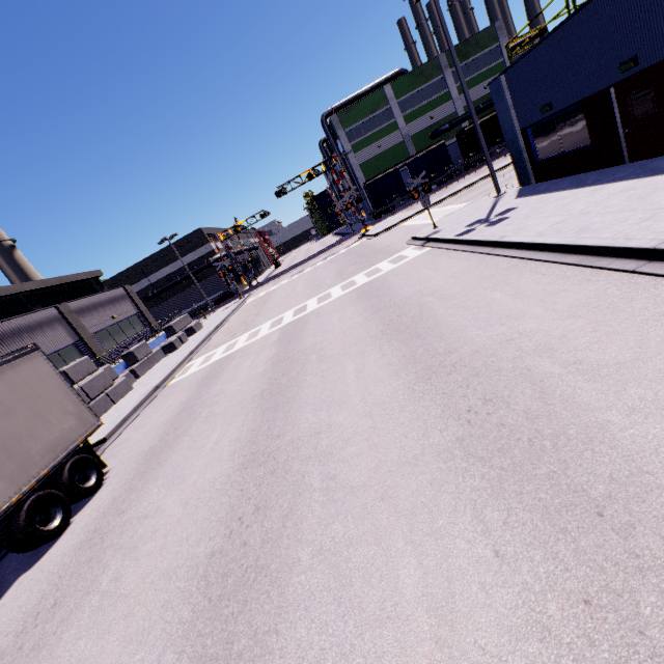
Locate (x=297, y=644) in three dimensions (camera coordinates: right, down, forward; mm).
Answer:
(-321, 2893, 3070)

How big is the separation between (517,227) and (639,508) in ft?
32.3

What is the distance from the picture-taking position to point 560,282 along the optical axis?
6.69m

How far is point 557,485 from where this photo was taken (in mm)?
3217

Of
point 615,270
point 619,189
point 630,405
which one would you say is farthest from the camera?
point 619,189

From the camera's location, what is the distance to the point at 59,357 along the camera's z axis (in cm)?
2012

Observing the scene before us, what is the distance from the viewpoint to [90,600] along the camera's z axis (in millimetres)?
5008

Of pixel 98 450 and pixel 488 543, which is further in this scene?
pixel 98 450

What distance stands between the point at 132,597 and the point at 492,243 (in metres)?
12.0

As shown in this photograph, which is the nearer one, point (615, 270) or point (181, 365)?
point (615, 270)

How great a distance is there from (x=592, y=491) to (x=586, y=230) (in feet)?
22.9

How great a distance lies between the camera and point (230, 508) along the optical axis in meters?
5.34

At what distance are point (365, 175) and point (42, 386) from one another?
47.4 m

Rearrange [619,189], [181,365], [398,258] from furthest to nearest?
1. [181,365]
2. [398,258]
3. [619,189]

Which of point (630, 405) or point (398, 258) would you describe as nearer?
point (630, 405)

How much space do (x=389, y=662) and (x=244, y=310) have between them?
93.9 feet

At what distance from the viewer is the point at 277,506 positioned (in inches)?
191

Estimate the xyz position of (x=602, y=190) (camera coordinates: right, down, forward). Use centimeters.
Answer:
(799, -419, 981)

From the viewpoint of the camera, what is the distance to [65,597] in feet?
17.6

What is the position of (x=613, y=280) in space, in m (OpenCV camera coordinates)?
(4.96, -0.91, 5.85)

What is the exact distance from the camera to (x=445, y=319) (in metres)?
7.79

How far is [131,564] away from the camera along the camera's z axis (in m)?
5.29

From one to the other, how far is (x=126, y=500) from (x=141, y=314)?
26084 mm
